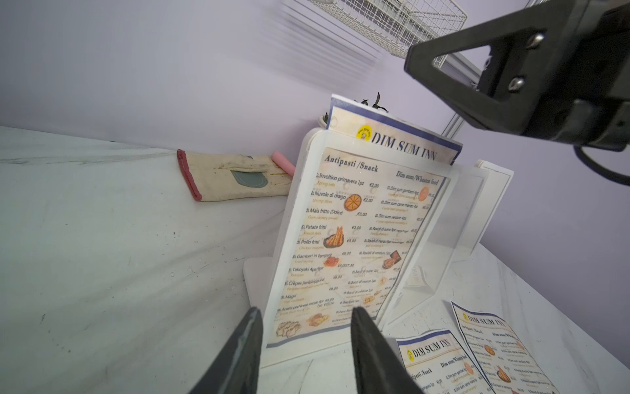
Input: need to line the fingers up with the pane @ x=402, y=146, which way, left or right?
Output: Right.
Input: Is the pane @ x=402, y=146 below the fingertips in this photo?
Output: No.
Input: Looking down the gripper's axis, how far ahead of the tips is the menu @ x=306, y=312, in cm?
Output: 7.4 centimeters.
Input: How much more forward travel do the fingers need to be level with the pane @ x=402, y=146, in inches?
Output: 4.1 inches.
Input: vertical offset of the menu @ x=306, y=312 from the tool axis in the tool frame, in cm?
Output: Down: 9.6 centimeters.
